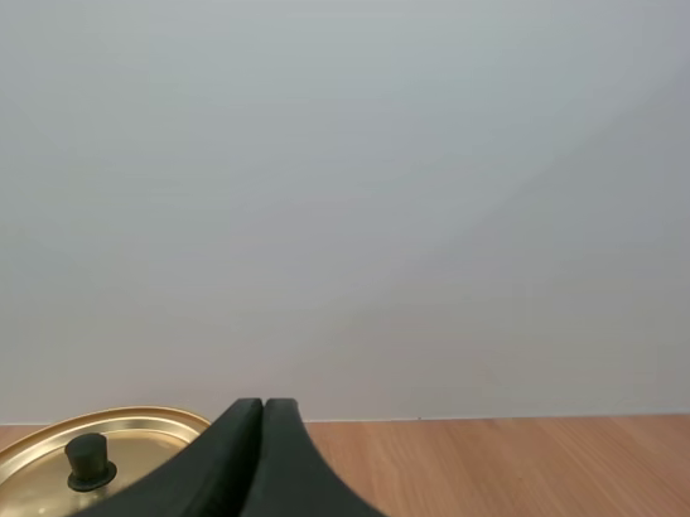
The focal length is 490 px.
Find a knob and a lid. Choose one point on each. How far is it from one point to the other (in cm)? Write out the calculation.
Knob: at (90, 463), depth ≈ 28.5 cm
Lid: at (20, 498), depth ≈ 28.7 cm
Offset across the image ≈ 4.8 cm
Depth offset = 28.7 - 28.5 = 0.2 cm
Distance = √(offset across the image² + depth offset²) = √(4.8² + 0.2²) = 4.8 cm
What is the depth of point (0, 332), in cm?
47.6
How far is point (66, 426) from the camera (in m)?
0.355
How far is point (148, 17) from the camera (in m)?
0.391
